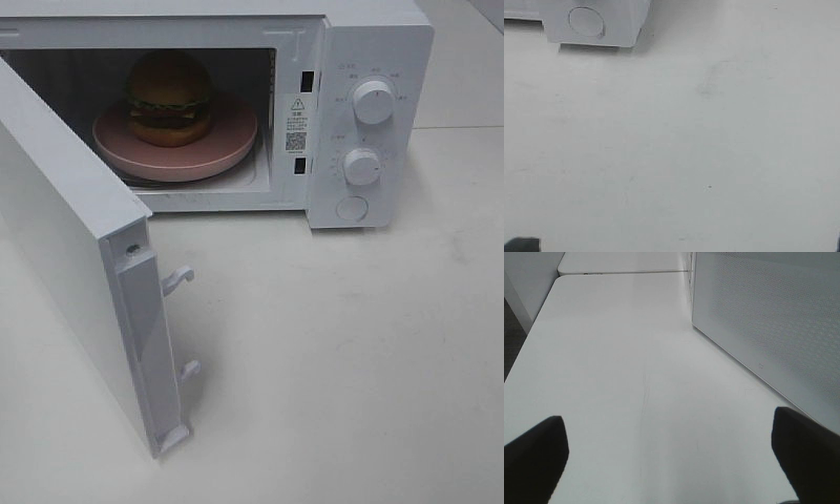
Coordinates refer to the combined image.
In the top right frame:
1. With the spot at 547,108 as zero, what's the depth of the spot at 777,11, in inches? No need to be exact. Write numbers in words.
three inches
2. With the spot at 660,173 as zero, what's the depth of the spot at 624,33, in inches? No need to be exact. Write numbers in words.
three inches
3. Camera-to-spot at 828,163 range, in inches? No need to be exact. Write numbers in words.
seventeen inches
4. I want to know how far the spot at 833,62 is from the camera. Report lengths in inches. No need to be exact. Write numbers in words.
twenty-one inches
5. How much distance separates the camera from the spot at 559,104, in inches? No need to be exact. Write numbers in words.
twenty inches
